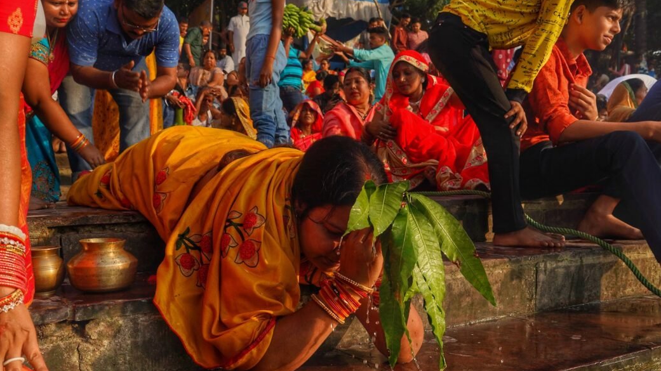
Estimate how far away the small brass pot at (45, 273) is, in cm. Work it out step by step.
Edge pixels: (43, 245), (47, 295)
True size: about 20.2 cm
Size in the image = sqrt((47 - 43)^2 + (295 - 245)^2) = 50 px
Focal length: about 660 px
Depth = focal length * true size / size in the image = 660 * 20.2 / 50 = 266.6 cm
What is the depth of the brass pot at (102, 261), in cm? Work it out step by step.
Edge pixels: (66, 264), (137, 263)
True size: about 29.1 cm
Size in the image = sqrt((137 - 66)^2 + (264 - 263)^2) = 71 px
Depth = focal length * true size / size in the image = 660 * 29.1 / 71 = 270.5 cm
